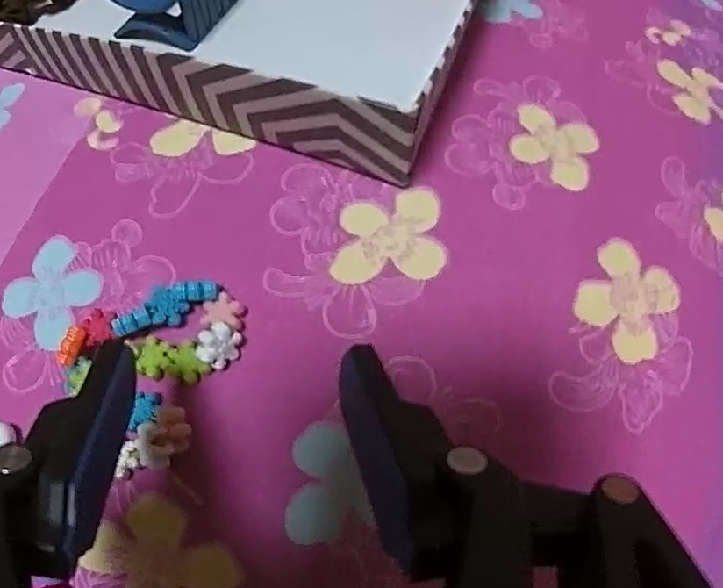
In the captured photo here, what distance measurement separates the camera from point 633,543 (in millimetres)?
66

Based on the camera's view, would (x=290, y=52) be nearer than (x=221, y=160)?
No

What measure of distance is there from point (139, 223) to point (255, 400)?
0.08m

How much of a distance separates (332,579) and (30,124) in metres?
0.22

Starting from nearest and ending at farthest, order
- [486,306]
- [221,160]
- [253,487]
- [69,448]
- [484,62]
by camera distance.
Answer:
[69,448] < [253,487] < [486,306] < [221,160] < [484,62]

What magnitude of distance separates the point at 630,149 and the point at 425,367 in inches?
4.82

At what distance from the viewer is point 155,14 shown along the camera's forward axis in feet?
0.66

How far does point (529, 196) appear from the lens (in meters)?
0.18

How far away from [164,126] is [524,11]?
178 millimetres

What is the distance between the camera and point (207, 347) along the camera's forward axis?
14.4 centimetres

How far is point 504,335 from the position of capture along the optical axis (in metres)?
0.16

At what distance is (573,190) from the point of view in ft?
0.59

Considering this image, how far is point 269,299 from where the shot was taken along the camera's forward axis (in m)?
0.16

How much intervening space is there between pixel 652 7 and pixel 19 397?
343 millimetres

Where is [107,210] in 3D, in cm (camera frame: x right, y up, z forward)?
(-9.0, 2.9, 17.5)

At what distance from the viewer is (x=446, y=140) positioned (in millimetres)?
190

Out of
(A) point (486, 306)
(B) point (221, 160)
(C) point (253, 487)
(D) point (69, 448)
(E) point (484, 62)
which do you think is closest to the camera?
(D) point (69, 448)

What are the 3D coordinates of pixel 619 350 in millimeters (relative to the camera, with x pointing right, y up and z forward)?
(82, -20, 156)

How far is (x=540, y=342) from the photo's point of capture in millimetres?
157

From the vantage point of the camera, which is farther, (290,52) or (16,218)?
(290,52)

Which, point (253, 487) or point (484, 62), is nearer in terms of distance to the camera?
point (253, 487)

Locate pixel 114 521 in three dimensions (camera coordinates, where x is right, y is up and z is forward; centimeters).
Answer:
(-6.5, -6.7, 13.0)
